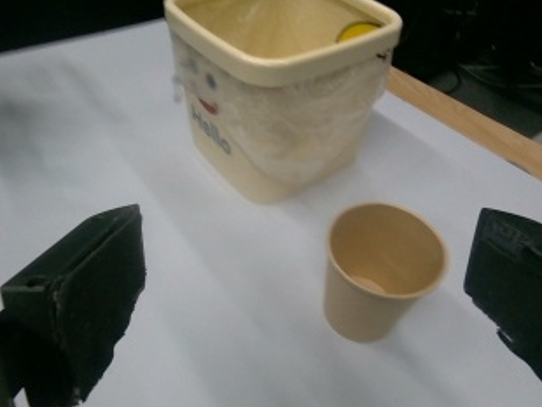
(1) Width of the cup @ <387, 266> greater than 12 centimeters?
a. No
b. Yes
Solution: a
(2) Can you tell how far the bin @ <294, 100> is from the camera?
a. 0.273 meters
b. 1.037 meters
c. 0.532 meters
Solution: a
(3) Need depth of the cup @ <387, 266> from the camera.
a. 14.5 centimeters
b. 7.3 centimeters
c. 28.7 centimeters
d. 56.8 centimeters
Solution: c
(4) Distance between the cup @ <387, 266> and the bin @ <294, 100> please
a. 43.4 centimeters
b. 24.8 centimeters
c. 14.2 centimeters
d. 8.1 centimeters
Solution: c
